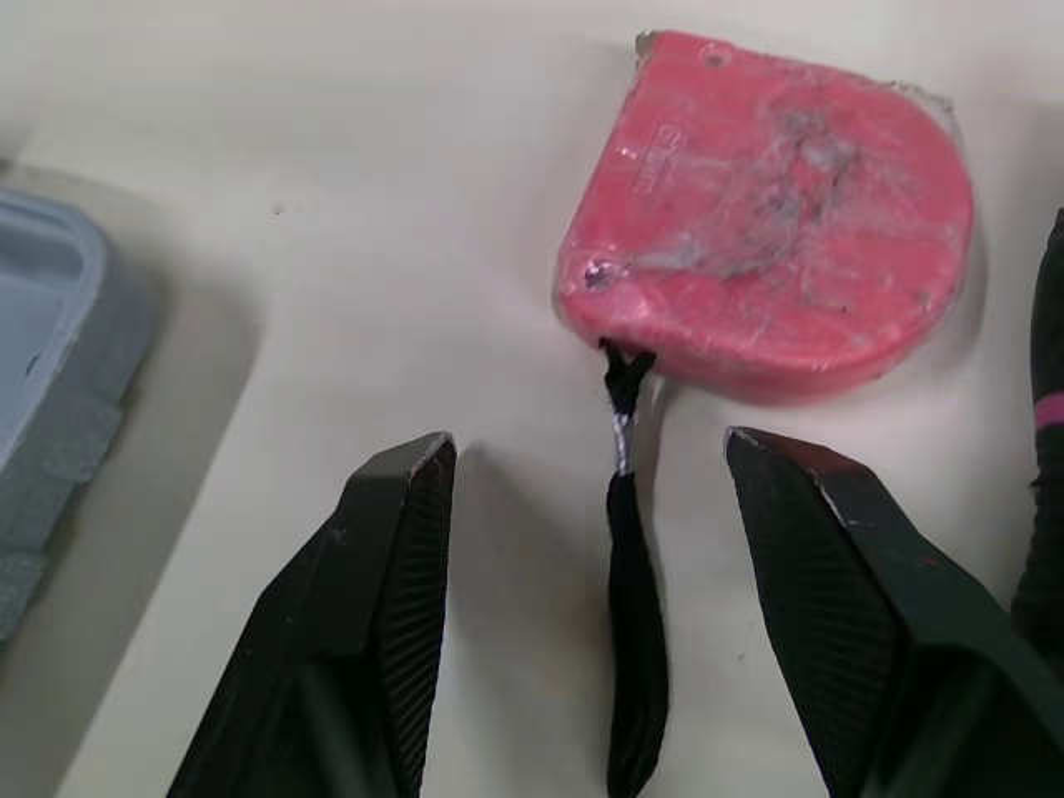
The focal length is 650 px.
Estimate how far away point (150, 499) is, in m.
0.103
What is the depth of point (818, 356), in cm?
9.3
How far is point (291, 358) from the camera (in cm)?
11.0
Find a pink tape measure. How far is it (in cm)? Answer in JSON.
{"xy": [775, 208], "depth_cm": 10.1}
